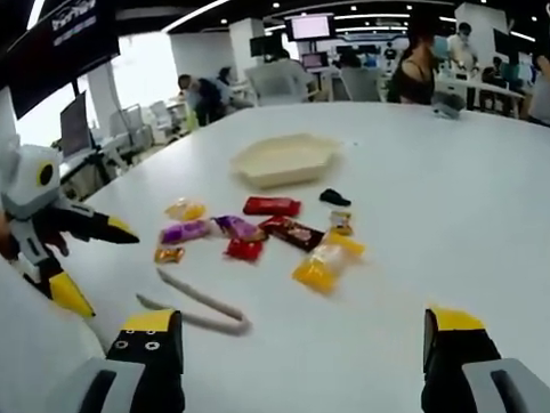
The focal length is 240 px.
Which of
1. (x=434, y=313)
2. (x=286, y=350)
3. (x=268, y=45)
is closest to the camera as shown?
(x=434, y=313)

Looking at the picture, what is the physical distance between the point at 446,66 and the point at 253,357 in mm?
3284

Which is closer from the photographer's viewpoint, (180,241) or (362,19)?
(180,241)

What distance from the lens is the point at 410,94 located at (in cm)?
86.1

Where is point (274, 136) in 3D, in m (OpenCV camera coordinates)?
(-0.004, -0.205, 0.688)

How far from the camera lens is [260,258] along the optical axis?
10.93 inches

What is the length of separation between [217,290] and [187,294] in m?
0.04

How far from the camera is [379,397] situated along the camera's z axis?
0.401 feet

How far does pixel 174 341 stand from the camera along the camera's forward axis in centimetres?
7.5

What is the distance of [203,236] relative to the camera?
335 millimetres

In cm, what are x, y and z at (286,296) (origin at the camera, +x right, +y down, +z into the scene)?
(1.0, 8.8, 22.6)

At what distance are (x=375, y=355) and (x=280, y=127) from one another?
72.5 centimetres

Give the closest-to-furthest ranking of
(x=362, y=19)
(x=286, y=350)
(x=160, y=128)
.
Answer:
(x=286, y=350) < (x=160, y=128) < (x=362, y=19)

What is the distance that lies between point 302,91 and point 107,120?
157.89 inches

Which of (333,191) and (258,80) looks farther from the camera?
(258,80)

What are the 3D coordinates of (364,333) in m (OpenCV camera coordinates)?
(0.072, 0.108, 0.173)

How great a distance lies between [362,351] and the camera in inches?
6.26

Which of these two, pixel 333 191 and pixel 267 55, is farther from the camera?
pixel 267 55

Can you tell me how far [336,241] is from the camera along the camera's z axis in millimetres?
257

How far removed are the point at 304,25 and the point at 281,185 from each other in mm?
2818

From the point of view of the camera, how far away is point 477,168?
0.34 metres

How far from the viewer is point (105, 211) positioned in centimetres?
48.9

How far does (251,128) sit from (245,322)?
73.3 cm
